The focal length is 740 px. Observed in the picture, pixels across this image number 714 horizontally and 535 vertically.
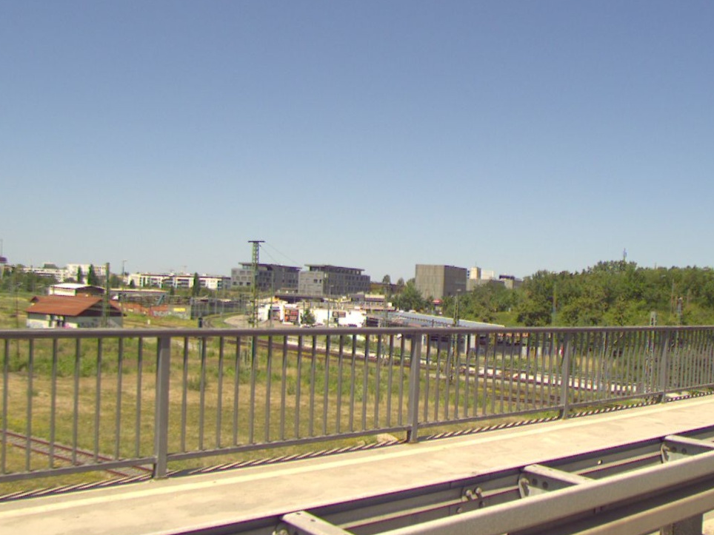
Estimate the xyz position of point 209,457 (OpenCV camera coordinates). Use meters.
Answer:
(-8.11, 10.09, 40.19)

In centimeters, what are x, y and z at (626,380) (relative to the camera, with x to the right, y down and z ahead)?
(329, 132, 879)

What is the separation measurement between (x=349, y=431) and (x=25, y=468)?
20392mm

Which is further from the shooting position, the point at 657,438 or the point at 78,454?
the point at 78,454

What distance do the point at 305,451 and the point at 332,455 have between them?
6.41 ft

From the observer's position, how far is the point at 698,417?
8.31 meters

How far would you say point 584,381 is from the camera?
326 inches

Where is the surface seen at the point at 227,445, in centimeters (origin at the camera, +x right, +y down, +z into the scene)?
(-768, 1018, 4327)

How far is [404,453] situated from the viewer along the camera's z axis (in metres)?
43.1

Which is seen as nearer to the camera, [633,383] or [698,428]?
[698,428]

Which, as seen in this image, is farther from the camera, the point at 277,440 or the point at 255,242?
the point at 255,242

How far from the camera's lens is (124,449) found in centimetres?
4214

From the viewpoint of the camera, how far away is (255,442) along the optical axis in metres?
43.7

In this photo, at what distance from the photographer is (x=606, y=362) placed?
835 centimetres

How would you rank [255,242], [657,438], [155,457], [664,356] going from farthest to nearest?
[255,242] > [155,457] > [664,356] > [657,438]

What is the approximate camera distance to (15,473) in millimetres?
35635

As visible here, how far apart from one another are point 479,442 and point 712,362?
3772 centimetres

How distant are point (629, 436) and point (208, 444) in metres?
38.9

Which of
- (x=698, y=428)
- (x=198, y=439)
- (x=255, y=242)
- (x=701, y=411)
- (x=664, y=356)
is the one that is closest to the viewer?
(x=698, y=428)

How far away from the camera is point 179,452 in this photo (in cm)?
4158

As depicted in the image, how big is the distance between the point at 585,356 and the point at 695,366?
114 inches

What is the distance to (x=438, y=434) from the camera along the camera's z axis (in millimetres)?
49276

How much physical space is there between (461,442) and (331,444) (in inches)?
338
